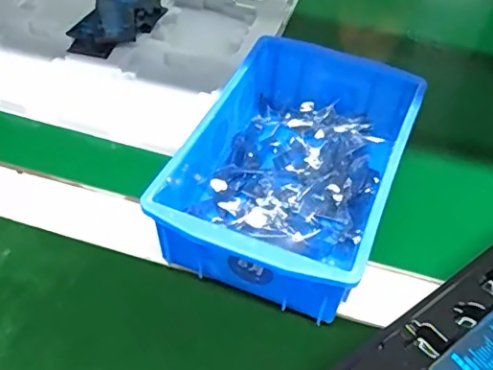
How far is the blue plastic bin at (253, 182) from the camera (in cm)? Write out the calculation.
Edge pixels: (326, 48), (233, 286)
True size ≈ 17.8 cm
Size in the image = √((326 − 233)² + (286 − 48)²) = 256 px
Focal length ≈ 530 px
Depth = focal length × true size ÷ size in the image = 530 × 17.8 ÷ 256 = 36.9 cm
